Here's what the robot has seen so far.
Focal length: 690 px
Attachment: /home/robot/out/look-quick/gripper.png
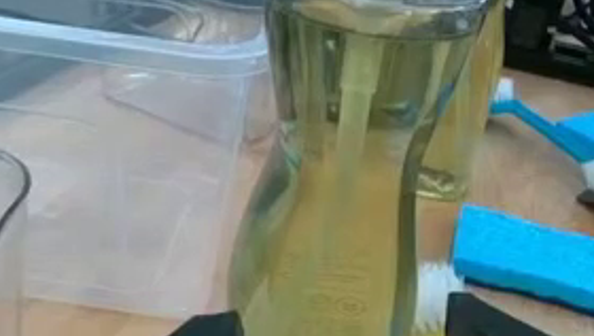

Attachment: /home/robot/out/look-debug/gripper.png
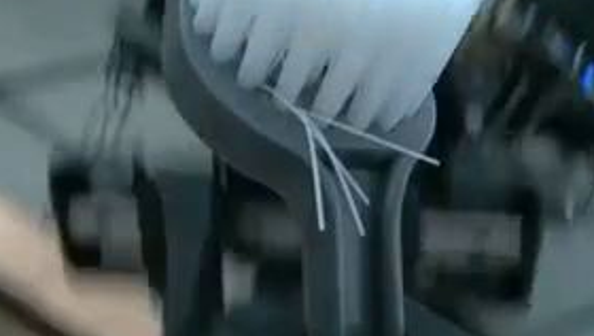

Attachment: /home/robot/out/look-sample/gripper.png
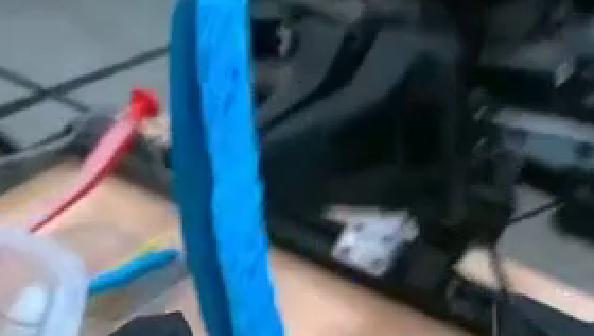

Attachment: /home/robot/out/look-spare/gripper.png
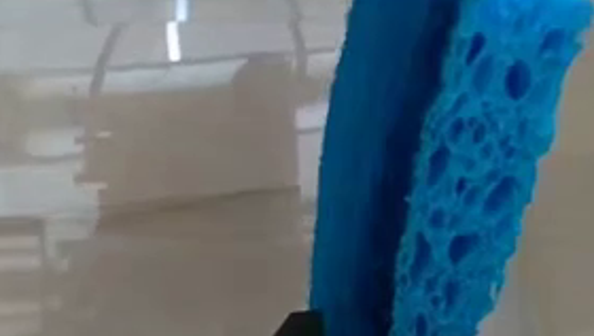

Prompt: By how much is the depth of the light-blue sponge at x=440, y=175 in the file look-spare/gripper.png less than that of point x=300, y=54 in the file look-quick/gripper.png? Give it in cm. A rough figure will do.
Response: 12 cm

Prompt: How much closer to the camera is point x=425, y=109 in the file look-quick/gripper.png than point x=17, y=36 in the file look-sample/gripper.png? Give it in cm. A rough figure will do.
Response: 300 cm

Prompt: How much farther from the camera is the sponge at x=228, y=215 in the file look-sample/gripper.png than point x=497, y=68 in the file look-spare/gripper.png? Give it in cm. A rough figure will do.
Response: 8 cm

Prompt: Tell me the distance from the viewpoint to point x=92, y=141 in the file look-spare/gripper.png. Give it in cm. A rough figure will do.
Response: ~15 cm

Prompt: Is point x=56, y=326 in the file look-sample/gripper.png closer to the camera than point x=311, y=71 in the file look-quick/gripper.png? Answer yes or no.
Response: No

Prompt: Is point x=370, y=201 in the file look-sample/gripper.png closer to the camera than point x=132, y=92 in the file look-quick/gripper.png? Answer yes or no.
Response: Yes

